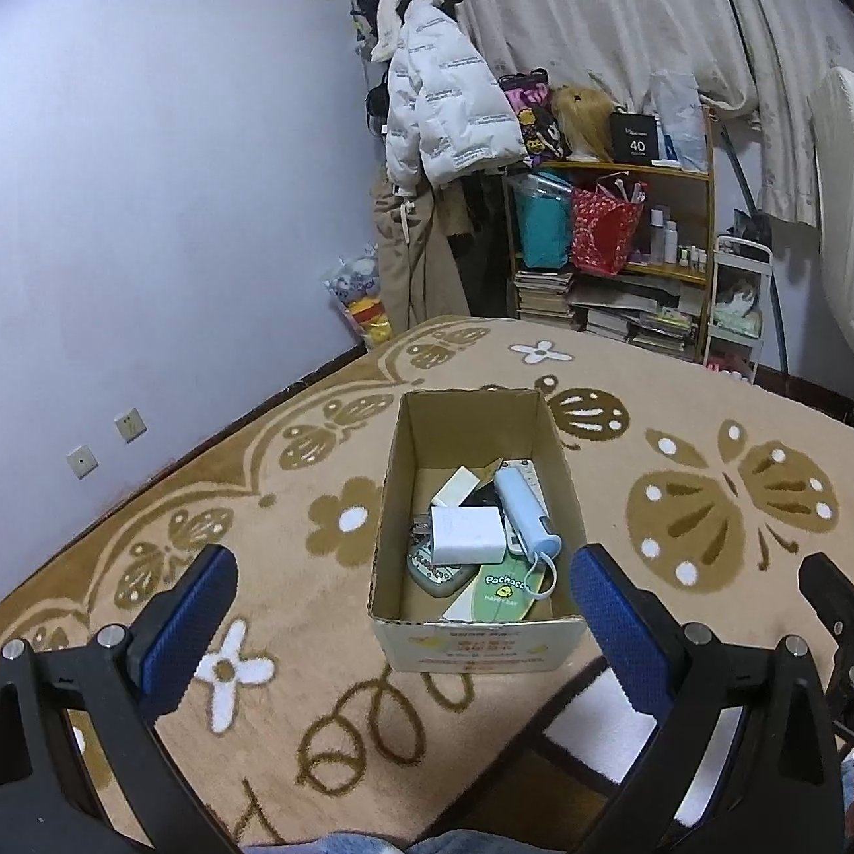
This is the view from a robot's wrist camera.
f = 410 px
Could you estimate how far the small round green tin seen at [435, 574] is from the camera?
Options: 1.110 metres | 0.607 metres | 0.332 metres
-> 0.332 metres
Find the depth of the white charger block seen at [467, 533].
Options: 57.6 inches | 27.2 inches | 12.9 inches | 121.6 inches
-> 12.9 inches
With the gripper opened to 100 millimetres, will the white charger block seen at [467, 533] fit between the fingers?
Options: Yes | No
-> Yes
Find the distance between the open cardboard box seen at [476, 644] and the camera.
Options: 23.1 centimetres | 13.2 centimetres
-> 23.1 centimetres
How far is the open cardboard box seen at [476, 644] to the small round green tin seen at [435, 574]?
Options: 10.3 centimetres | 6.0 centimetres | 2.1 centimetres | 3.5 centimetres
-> 10.3 centimetres
